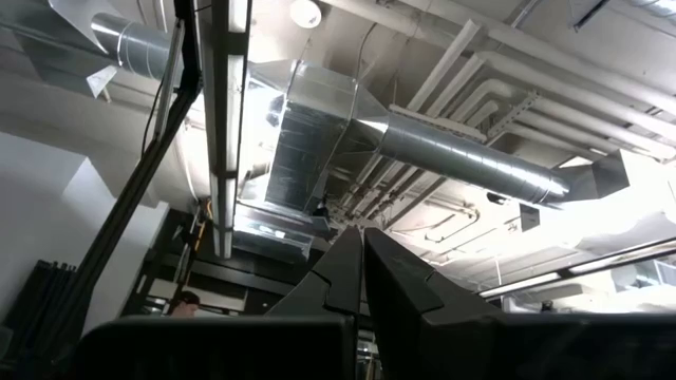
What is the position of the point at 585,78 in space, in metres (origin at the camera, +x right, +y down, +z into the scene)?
(1.515, -0.666, 2.071)

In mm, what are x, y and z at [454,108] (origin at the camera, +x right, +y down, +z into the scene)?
(846, -571, 2450)

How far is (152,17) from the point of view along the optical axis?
7.314ft

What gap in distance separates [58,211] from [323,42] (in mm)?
2804

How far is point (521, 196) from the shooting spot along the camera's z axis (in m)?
2.549

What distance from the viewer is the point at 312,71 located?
229.2cm

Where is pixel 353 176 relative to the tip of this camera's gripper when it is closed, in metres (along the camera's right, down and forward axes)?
(0.159, -0.131, 3.177)

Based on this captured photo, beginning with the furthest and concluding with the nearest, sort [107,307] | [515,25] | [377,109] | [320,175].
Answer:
[107,307] > [320,175] > [377,109] > [515,25]

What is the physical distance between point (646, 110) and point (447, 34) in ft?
4.581

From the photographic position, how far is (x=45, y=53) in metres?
2.213

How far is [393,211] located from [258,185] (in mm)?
1437

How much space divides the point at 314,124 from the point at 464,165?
1060mm

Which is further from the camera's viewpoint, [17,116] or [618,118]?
[17,116]

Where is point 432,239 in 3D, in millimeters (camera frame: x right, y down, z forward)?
(1103, 573, 3931)

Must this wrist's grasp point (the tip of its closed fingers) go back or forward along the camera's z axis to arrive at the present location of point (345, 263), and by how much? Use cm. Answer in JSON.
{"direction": "back", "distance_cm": 3.0}

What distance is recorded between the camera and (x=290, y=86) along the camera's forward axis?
2.189 meters

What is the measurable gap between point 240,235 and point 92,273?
11.909 ft

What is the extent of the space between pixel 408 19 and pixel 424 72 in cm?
39.8

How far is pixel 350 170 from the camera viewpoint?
3214 millimetres

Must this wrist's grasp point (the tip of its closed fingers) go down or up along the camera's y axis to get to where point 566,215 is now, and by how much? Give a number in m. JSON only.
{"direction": "down", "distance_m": 0.191}

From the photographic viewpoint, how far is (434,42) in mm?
2023

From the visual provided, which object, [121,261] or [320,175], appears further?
[121,261]

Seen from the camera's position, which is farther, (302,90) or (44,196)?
(44,196)

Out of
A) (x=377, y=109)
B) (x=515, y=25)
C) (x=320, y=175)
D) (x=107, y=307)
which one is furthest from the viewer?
(x=107, y=307)

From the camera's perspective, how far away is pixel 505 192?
2540 millimetres

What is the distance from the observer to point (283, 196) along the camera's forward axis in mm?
3113

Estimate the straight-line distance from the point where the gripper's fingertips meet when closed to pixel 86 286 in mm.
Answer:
779
